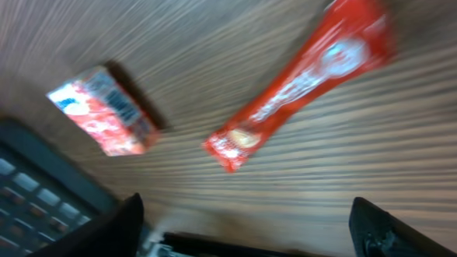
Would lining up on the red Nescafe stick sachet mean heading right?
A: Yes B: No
A: Yes
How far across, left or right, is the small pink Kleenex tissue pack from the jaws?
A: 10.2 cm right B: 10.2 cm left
B: 10.2 cm left
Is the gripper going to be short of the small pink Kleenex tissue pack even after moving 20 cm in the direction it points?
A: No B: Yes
A: No
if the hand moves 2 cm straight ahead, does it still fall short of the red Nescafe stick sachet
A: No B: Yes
B: Yes
